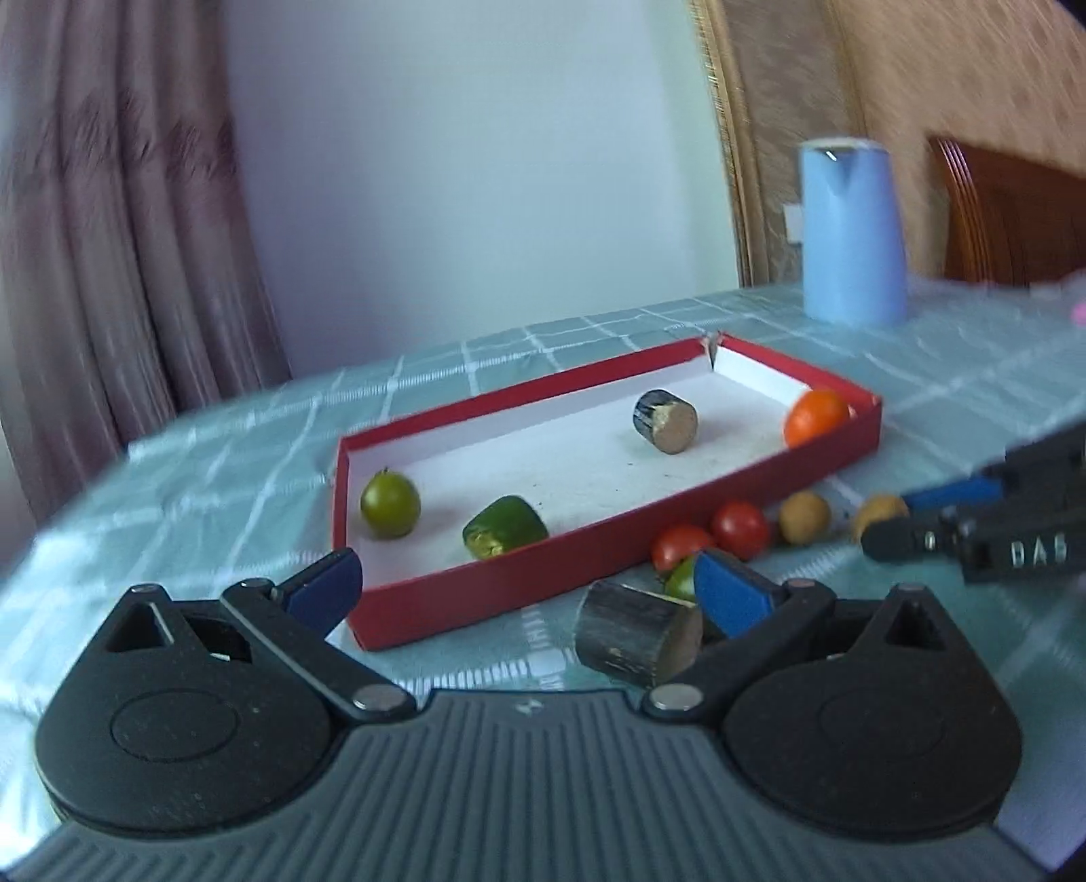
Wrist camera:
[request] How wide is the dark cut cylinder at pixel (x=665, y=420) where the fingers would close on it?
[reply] Something like 43 millimetres.
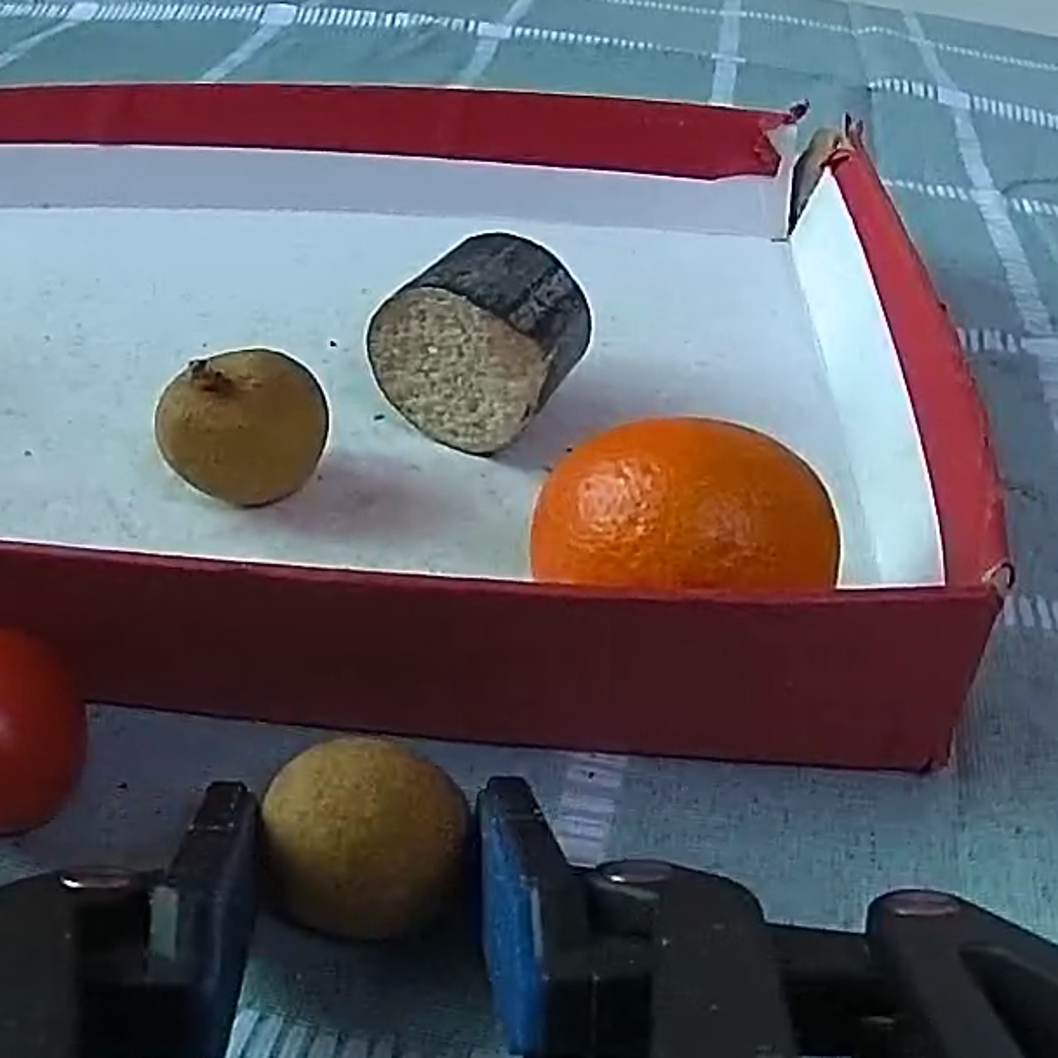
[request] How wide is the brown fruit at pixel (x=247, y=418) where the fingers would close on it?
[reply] Something like 29 millimetres.
